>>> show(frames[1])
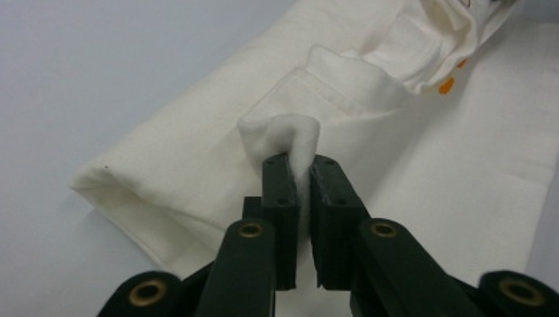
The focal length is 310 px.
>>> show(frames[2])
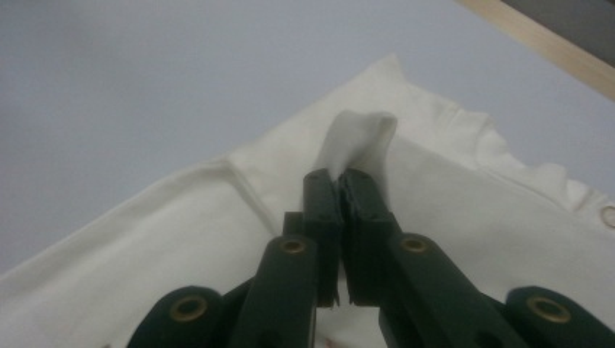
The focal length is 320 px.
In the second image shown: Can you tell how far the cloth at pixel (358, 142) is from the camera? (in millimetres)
118 mm

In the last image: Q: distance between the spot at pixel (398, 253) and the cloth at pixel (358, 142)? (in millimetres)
58 mm

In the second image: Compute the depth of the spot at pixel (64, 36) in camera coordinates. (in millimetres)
202 mm

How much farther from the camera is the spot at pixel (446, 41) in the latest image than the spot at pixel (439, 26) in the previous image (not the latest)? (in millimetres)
62 mm

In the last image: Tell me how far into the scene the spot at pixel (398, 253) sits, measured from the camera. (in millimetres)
68 mm

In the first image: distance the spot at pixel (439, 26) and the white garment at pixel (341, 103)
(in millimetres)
103 mm

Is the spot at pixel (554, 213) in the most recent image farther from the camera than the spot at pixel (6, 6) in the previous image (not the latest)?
Nope

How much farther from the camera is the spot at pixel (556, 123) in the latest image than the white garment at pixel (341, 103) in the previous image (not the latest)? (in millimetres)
79 mm

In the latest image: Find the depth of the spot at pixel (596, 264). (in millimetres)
154 mm

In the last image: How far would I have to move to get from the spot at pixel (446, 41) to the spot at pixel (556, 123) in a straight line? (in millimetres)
103 mm

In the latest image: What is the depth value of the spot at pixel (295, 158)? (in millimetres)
171 mm

